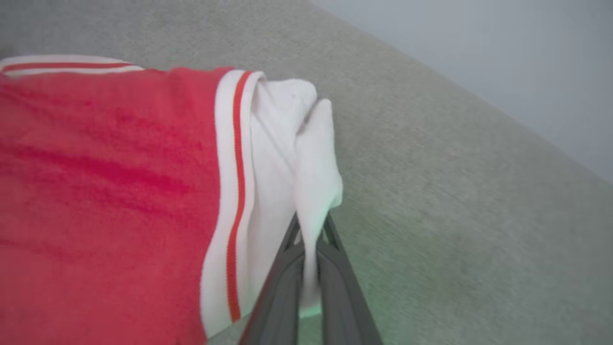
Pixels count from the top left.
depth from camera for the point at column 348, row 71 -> The depth of the point at column 348, row 71 is 20.6 cm.
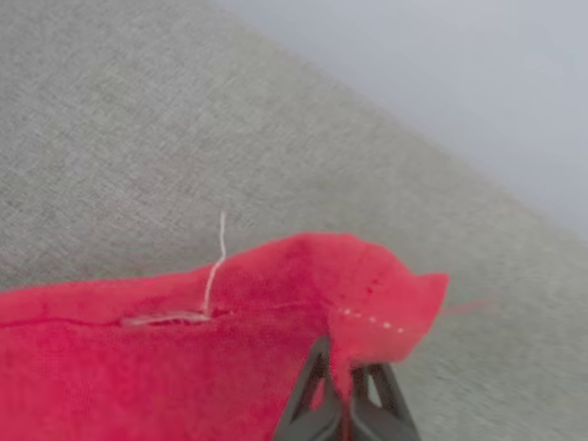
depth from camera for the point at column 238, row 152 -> The depth of the point at column 238, row 152 is 21.6 cm.
